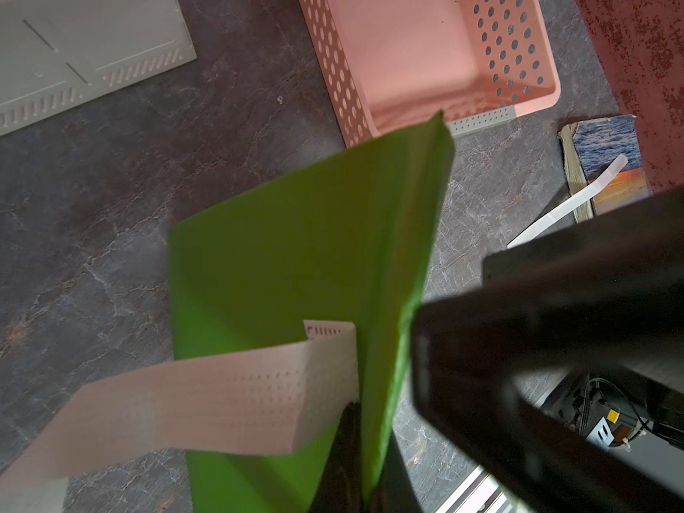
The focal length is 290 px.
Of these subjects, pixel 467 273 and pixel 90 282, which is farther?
pixel 467 273

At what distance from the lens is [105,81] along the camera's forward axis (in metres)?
0.239

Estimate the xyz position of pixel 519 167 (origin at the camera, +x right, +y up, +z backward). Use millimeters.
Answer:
(227, 106, -349)

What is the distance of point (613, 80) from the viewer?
437 mm

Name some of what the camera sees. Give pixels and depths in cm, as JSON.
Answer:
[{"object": "empty pink perforated basket", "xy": [424, 58], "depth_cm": 31.7}]

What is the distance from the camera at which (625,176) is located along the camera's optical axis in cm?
37.7

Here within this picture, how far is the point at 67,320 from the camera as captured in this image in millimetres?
241

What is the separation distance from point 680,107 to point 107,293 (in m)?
0.745

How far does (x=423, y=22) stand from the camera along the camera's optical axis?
0.318 metres

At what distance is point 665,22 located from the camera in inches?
14.21

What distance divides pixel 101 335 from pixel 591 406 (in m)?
0.535

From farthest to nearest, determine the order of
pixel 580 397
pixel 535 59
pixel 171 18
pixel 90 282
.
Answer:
1. pixel 580 397
2. pixel 535 59
3. pixel 90 282
4. pixel 171 18

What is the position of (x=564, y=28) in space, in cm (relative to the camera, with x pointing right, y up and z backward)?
(31.0, 29.7, -37.3)

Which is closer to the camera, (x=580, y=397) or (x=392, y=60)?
(x=392, y=60)

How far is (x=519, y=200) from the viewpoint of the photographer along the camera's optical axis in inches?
13.67

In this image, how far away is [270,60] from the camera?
28.2 centimetres

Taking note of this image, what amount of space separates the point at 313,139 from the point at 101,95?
0.566 ft

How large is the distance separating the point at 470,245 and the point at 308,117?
22.2cm
